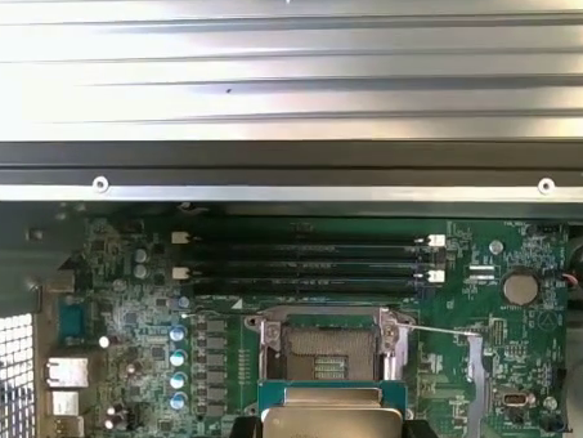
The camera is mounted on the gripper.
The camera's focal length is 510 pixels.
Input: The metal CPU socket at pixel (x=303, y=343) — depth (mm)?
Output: 309
